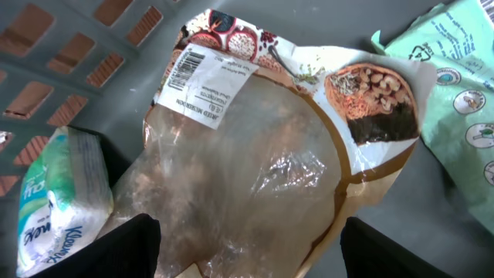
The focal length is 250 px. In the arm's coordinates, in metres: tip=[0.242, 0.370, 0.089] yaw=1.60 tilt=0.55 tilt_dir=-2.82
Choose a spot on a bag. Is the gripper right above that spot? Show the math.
Bag: at (255, 170)
Going straight down, the gripper lands at: (251, 218)
Error right in the picture ≈ 0.002 m
Error up in the picture ≈ 0.021 m
Picture right, in the arm's axes = (cos(yaw), sin(yaw)) = (cos(1.60), sin(1.60)) = (-0.029, 1.000)
Picture up, in the arm's axes = (-sin(yaw), cos(yaw)) = (-1.000, -0.029)
Move = error right × picture right + error up × picture up = 0.002 × (-0.029, 1.000) + 0.021 × (-1.000, -0.029) = (-0.021, 0.001) m
New position = tip + move = (0.242, 0.370) + (-0.021, 0.001) = (0.221, 0.371) m
Length of the move = √((-0.021)² + 0.001²) = 0.021 m
Lined up (within 0.02 m)? 0.021 ≥ 0.02, so no
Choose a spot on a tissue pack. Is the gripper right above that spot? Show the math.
Tissue pack: at (58, 200)
Going straight down, the gripper lands at: (251, 218)
Error right in the picture ≈ -0.094 m
Error up in the picture ≈ 0.005 m
Picture right, in the arm's axes = (cos(yaw), sin(yaw)) = (cos(1.60), sin(1.60)) = (-0.029, 1.000)
Picture up, in the arm's axes = (-sin(yaw), cos(yaw)) = (-1.000, -0.029)
Move = error right × picture right + error up × picture up = -0.094 × (-0.029, 1.000) + 0.005 × (-1.000, -0.029) = (-0.002, -0.094) m
New position = tip + move = (0.242, 0.370) + (-0.002, -0.094) = (0.240, 0.276) m
Length of the move = √((-0.002)² + (-0.094)²) = 0.094 m
Lined up (within 0.02 m)? 0.094 ≥ 0.02, so no
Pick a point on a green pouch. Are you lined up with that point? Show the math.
Green pouch: at (455, 100)
Going straight down, the gripper lands at: (251, 218)
Error right in the picture ≈ 0.099 m
Error up in the picture ≈ 0.055 m
Picture right, in the arm's axes = (cos(yaw), sin(yaw)) = (cos(1.60), sin(1.60)) = (-0.029, 1.000)
Picture up, in the arm's axes = (-sin(yaw), cos(yaw)) = (-1.000, -0.029)
Move = error right × picture right + error up × picture up = 0.099 × (-0.029, 1.000) + 0.055 × (-1.000, -0.029) = (-0.058, 0.097) m
New position = tip + move = (0.242, 0.370) + (-0.058, 0.097) = (0.184, 0.467) m
Length of the move = √((-0.058)² + 0.097²) = 0.113 m
Lined up (within 0.02 m)? 0.113 ≥ 0.02, so no
